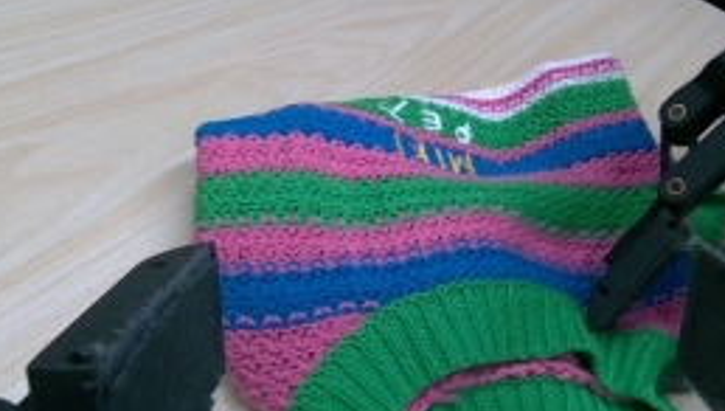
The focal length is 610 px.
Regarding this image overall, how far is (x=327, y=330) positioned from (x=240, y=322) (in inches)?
0.84

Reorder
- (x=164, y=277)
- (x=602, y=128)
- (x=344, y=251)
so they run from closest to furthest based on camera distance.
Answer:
(x=164, y=277) < (x=344, y=251) < (x=602, y=128)

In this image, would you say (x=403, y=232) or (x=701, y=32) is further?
(x=701, y=32)

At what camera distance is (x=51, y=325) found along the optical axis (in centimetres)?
15.9

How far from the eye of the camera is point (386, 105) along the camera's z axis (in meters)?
0.219

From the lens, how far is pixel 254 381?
145 millimetres

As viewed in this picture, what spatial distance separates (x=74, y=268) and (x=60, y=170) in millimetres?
40

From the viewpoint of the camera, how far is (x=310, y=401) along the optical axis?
0.141 m

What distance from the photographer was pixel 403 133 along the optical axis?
209mm

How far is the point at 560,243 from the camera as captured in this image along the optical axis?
19.5 cm

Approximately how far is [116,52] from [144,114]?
0.039m

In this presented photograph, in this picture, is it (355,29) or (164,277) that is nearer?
(164,277)

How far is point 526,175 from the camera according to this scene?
0.213 m

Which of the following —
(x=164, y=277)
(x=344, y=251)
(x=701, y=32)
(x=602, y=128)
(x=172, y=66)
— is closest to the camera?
(x=164, y=277)

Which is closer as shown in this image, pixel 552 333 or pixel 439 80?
pixel 552 333

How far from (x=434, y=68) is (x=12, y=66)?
0.553 ft

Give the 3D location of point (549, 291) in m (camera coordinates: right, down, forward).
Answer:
(0.055, 0.025, 0.176)

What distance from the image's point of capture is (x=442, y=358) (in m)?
0.155

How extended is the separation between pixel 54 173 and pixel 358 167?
9.4 centimetres

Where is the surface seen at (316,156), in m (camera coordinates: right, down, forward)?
(-0.014, -0.015, 0.187)

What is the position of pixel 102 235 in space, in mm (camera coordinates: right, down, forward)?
(-76, 9, 183)

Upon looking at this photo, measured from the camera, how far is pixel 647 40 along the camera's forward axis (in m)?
0.360
